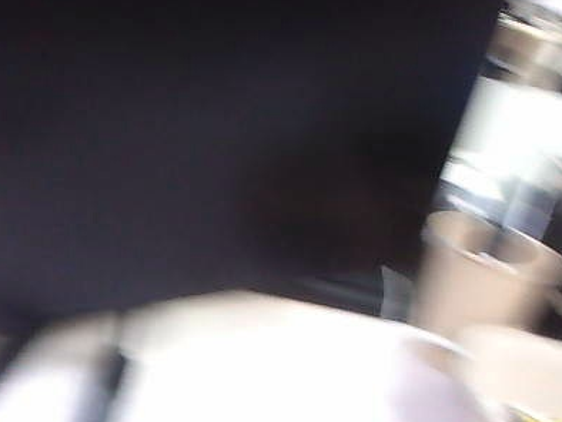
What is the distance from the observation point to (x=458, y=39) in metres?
0.414

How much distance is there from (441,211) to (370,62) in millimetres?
152

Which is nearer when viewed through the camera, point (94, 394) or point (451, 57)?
point (94, 394)

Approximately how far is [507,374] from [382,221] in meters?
0.127

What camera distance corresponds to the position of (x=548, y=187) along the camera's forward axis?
53.6 cm

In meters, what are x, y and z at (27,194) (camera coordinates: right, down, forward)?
(-0.123, -0.008, 0.308)

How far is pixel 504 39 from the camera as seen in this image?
43.1 centimetres

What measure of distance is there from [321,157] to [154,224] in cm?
11.3

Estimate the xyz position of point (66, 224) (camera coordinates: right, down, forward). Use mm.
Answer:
(-111, 7, 329)

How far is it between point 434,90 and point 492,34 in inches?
2.01

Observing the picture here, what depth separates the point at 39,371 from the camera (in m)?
0.371

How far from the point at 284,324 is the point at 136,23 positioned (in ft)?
0.836

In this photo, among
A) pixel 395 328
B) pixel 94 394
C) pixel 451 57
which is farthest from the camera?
pixel 395 328

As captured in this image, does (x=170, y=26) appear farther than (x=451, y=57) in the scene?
No

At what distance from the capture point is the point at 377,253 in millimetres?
478

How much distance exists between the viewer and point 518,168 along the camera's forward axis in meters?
0.590

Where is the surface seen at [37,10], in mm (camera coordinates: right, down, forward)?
(-102, -84, 269)

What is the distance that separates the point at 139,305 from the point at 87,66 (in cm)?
15.8

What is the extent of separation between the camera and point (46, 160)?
0.304 meters

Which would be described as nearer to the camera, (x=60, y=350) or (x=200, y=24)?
(x=200, y=24)

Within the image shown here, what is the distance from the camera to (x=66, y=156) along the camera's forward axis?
30.9 cm

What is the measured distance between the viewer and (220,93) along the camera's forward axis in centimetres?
34.1

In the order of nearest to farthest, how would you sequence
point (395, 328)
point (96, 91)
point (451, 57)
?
point (96, 91) < point (451, 57) < point (395, 328)
